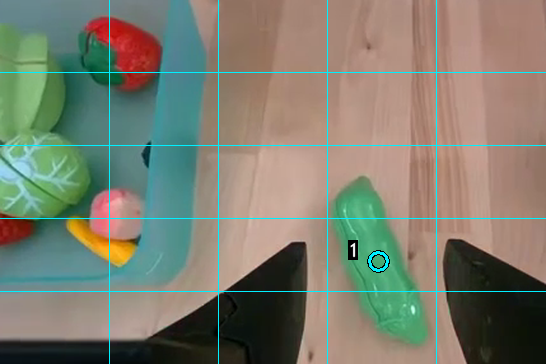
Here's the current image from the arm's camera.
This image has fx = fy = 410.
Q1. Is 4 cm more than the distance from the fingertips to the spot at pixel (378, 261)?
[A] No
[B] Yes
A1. [A]

